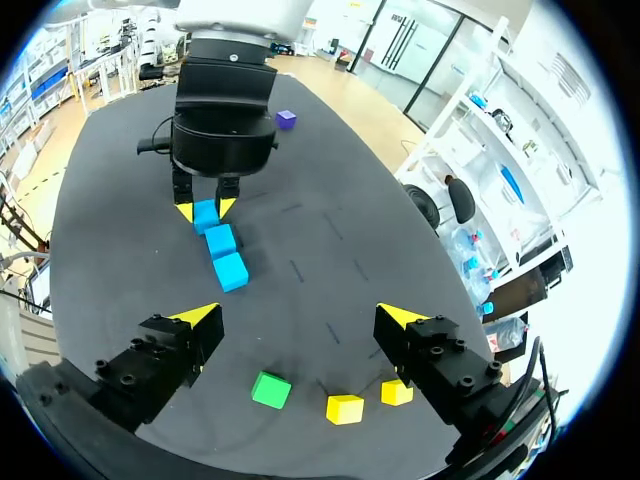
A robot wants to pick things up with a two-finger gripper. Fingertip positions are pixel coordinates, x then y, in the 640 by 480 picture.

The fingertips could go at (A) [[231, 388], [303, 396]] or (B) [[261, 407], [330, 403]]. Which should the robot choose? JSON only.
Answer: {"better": "A", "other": "blocked"}

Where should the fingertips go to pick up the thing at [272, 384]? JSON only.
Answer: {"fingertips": [[245, 378], [292, 394]]}

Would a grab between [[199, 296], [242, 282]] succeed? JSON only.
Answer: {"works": false, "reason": "finger_hits_object"}

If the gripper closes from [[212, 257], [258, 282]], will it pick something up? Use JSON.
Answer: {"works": true}

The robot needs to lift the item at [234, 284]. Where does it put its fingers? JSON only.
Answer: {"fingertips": [[210, 283], [252, 267]]}

